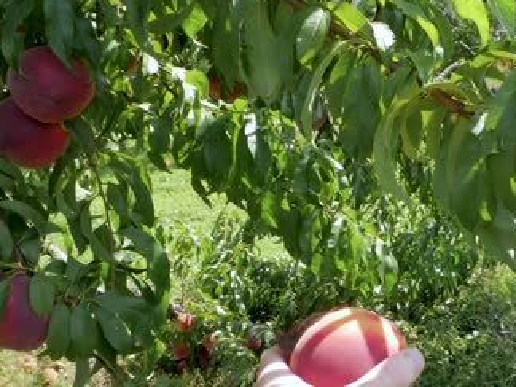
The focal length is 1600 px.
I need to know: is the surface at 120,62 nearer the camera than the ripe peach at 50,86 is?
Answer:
no
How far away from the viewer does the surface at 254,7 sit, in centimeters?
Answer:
120.1 cm
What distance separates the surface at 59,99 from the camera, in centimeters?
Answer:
153.5 cm
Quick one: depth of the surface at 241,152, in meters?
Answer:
1.947 m
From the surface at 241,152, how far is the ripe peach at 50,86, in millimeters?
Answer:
461 mm
